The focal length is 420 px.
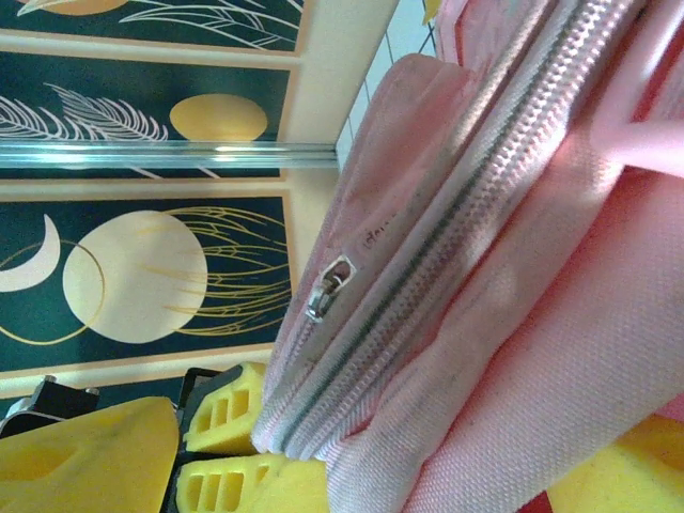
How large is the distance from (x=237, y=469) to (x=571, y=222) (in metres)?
0.118

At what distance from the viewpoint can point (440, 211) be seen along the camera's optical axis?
77 mm

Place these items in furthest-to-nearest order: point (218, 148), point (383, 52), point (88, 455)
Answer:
point (218, 148)
point (383, 52)
point (88, 455)

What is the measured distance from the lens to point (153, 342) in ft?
2.502

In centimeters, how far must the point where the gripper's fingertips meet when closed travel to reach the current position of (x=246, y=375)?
6.9

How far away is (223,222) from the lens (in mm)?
859

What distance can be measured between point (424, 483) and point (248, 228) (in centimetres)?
82.0

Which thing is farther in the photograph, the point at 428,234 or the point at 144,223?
the point at 144,223

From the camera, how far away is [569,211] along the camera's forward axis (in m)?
0.073

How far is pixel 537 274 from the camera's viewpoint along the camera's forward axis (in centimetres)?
7.5

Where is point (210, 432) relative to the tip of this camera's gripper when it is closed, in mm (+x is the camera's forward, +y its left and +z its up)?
(60, 50, -28)

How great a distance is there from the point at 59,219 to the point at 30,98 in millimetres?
213

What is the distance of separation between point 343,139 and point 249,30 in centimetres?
27.1

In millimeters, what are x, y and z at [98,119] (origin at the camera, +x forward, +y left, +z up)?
(748, 434, 254)

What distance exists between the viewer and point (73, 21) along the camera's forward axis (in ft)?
1.841

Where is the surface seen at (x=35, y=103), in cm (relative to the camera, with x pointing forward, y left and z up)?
(68.8, 50.4, 26.0)

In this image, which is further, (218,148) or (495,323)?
(218,148)

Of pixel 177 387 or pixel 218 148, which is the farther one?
pixel 218 148

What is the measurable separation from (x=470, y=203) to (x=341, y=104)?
2.537 ft

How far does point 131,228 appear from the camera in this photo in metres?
0.810

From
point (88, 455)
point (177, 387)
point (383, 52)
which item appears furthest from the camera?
point (177, 387)

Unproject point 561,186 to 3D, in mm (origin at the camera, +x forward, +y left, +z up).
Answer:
(73, -38, 13)

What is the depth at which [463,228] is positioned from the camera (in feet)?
0.251

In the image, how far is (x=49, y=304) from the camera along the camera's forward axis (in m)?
0.739

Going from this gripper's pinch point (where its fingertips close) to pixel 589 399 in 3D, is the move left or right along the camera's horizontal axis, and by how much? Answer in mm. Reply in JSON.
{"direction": "right", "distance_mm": 38}

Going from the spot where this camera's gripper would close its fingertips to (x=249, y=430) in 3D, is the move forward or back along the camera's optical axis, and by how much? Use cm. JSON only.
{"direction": "forward", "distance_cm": 4.4}

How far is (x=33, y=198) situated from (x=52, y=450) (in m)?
0.894
